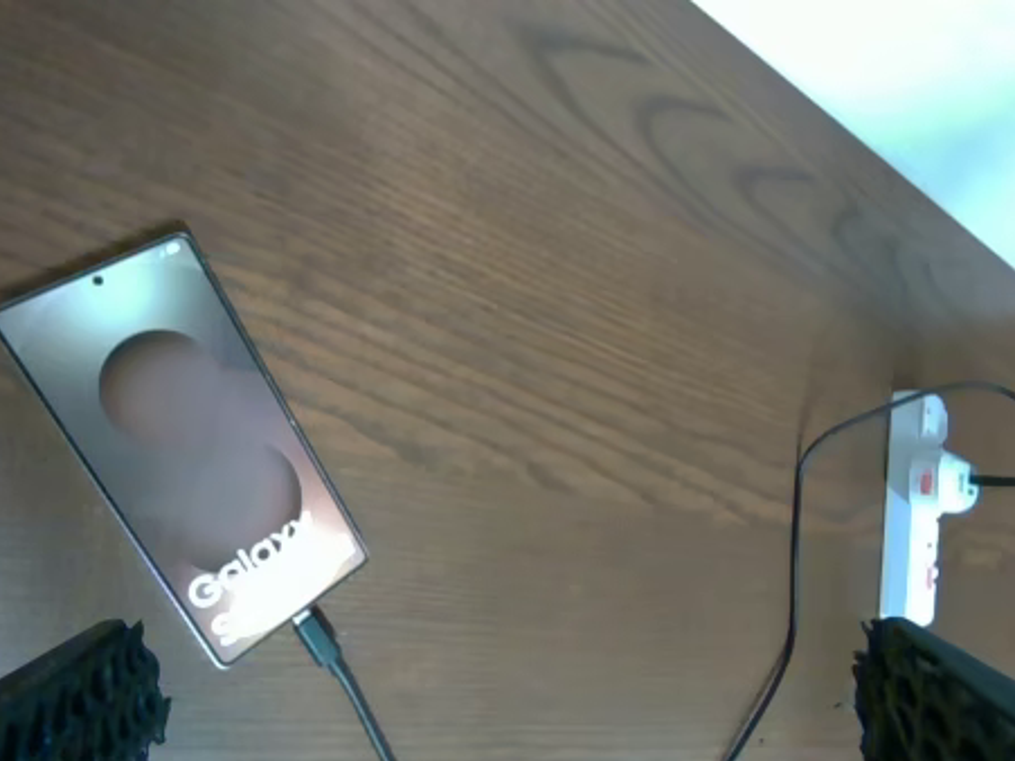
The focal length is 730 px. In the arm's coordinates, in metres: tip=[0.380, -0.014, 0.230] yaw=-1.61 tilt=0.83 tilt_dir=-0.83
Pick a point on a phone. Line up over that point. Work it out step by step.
Phone: at (129, 345)
Going straight down, the gripper lands at: (125, 532)
Offset right in the image ≈ -0.003 m
Offset up in the image ≈ 0.071 m
Image right, in the arm's axes = (cos(yaw), sin(yaw)) = (cos(-1.61), sin(-1.61)) = (-0.039, -0.999)
Image up, in the arm's axes = (-sin(yaw), cos(yaw)) = (0.999, -0.039)
Move = offset right × image right + offset up × image up = -0.003 × (-0.039, -0.999) + 0.071 × (0.999, -0.039) = (0.071, 0.000) m
New position = tip + move = (0.380, -0.014) + (0.071, 0.000) = (0.451, -0.014) m
Distance to move = √(0.071² + 0.000²) = 0.071 m
Lined up before moving (within 0.02 m)? 0.071 ≥ 0.02, so no
